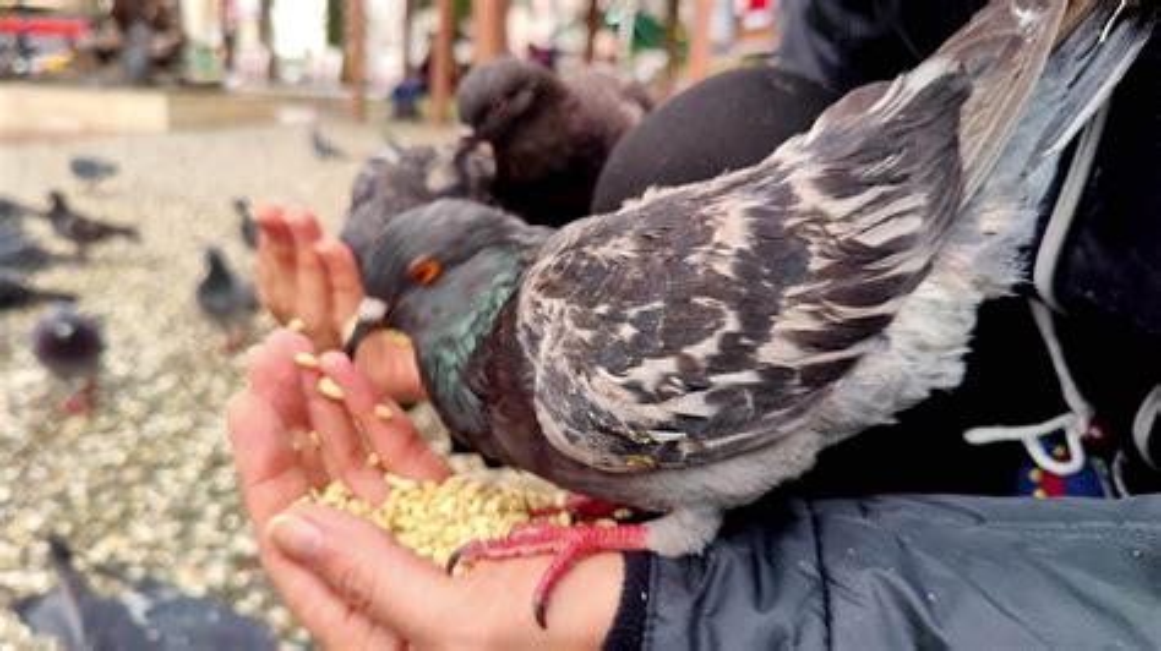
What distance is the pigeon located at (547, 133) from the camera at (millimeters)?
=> Looks like 729 millimetres.
